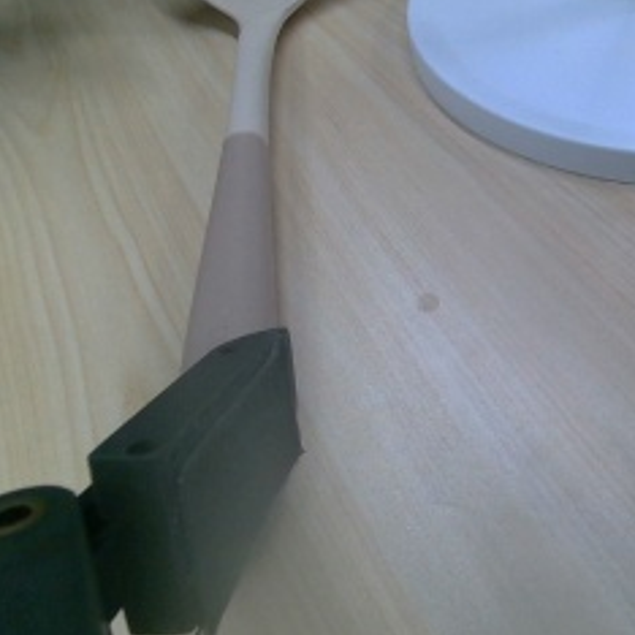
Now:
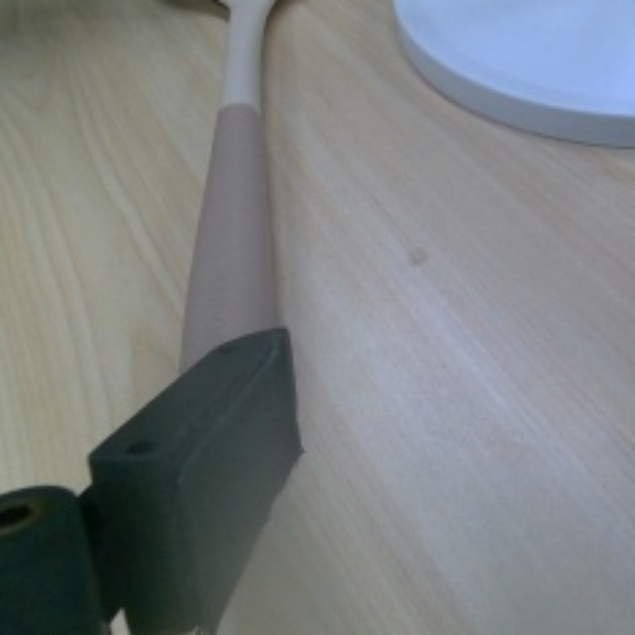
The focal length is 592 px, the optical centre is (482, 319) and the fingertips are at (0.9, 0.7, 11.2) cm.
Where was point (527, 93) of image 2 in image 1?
[549, 126]
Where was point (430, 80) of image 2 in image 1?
[444, 107]
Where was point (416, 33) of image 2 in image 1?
[431, 58]
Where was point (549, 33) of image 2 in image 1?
[572, 60]
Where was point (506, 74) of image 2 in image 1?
[525, 105]
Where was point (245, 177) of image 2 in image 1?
[249, 212]
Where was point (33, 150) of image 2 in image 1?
[32, 174]
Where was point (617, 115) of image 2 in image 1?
out of view
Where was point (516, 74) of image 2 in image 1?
[537, 105]
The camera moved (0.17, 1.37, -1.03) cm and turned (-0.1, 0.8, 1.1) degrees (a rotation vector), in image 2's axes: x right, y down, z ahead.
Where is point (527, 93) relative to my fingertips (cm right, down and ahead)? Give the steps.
Match in image 1: (549, 126)
Lens distortion: small
With the camera's turn undone = (549, 126) rotated by (0.1, -0.8, -1.1) degrees = (537, 124)
Parallax in y = 124 - 93 = 31 px
Pixels from centre = 124 - 319 = -195 px
Depth = (focal length · move down - pixels from centre · move ahead) / parallax = (592 · 1.37 - (-195) · (-1.03)) / 31 = (811.04 - 200.85) / 31 = 610.19 / 31 = 19.7 cm
Right of the camera = (x - centre x) · depth / focal length = (527 - 482) · 19.7 / 592 = 1.5 cm
Down from the camera = (y - centre y) · depth / focal length = (93 - 319) · 19.7 / 592 = -7.5 cm
From the fingertips = (right, down, depth) - fingertips = (1.5, -7.5, 19.7) - (0.9, 0.7, 11.2) = (0.6, -8.2, 8.5) cm
Between the fingers? no
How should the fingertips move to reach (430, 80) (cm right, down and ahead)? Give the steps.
Match in image 1: (444, 107)
Lens distortion: small
With the camera's turn undone = (444, 107) rotated by (0.1, -0.8, -1.1) degrees = (432, 106)
Parallax in y = 106 - 80 = 26 px
Pixels from centre = 106 - 319 = -213 px
Depth = (focal length · move down - pixels from centre · move ahead) / parallax = (592 · 1.37 - (-213) · (-1.03)) / 26 = (811.04 - 219.39) / 26 = 591.65 / 26 = 22.8 cm
Right of the camera = (x - centre x) · depth / focal length = (430 - 482) · 22.8 / 592 = -2.0 cm
Down from the camera = (y - centre y) · depth / focal length = (80 - 319) · 22.8 / 592 = -9.2 cm
From the fingertips = (right, down, depth) - fingertips = (-2.0, -9.2, 22.8) - (0.9, 0.7, 11.2) = (-2.9, -9.9, 11.6) cm
Between the fingers? no
